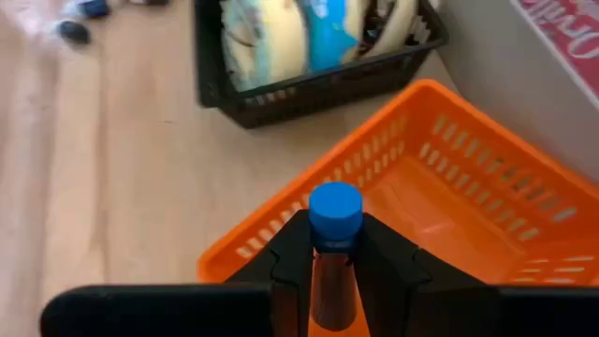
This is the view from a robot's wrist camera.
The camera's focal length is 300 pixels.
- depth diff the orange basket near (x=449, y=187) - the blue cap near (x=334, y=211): 97 mm
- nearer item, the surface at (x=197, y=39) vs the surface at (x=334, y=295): the surface at (x=334, y=295)
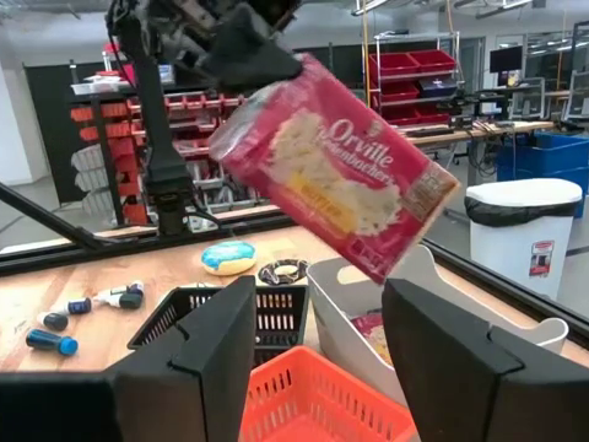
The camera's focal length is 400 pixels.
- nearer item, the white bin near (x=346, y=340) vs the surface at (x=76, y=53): the white bin near (x=346, y=340)
